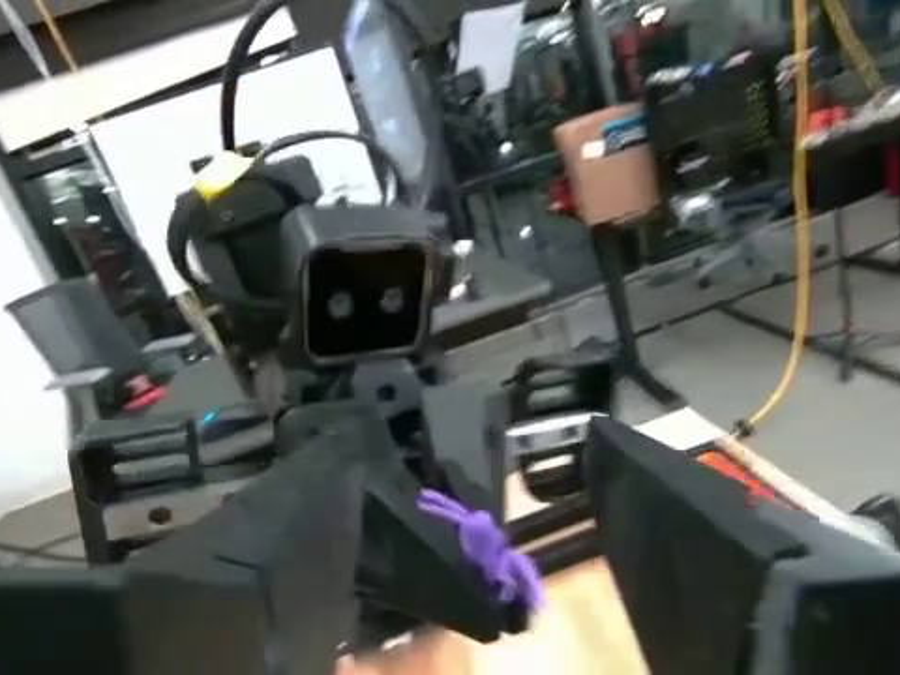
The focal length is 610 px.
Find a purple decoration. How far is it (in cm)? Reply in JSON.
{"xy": [509, 569], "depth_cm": 13.7}
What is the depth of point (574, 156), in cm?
214.2
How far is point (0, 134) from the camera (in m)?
3.06
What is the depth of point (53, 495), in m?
3.07
